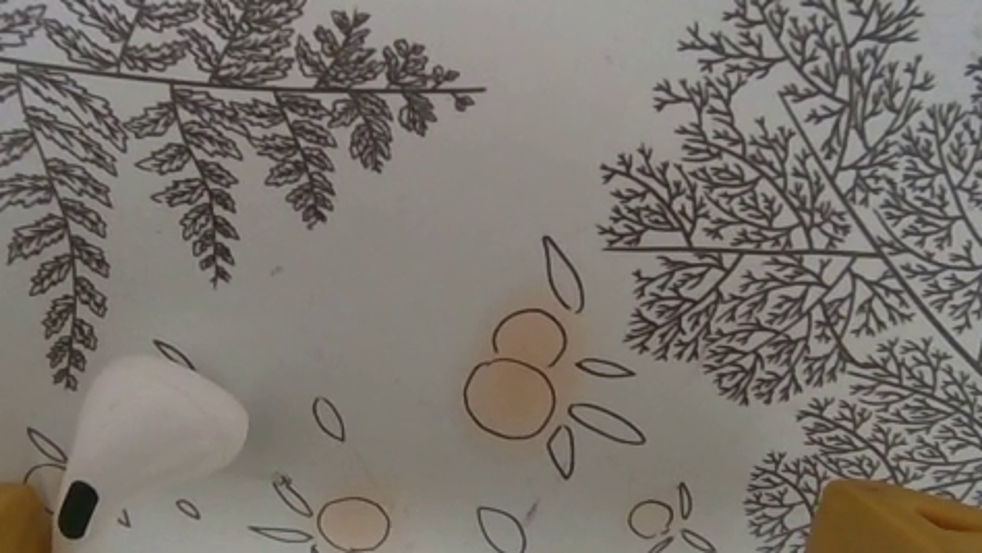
State whether the cloth located at (591, 148) appears left or right of the gripper.
Answer: Right.
Along the gripper's pointing direction, how far is the fingertip plane from the cloth located at (591, 148) in inches?
Answer: 0.4 in.
